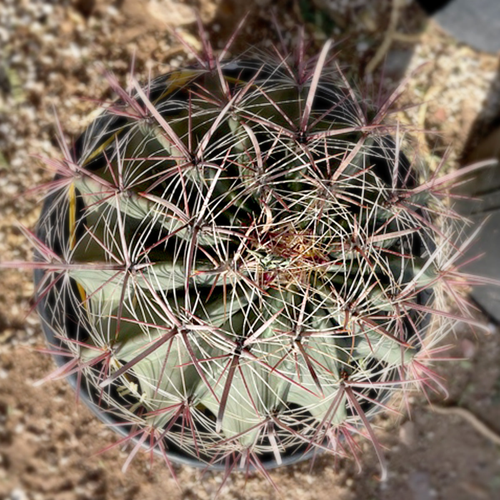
From the camera, how far is the cactus crown in m? Answer in JSON. Answer: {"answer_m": 0.498}
What's the as-the-crow-flies distance from point [399, 261] to the cactus crown @ [243, 262] in m? Answer in JSON. Answer: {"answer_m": 0.111}
Camera distance of point [399, 261] in m? Answer in JSON. Answer: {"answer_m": 0.546}
How long would a straight line from point [48, 216] to point [228, 340] be in m? Answer in JSON. Answer: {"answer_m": 0.212}
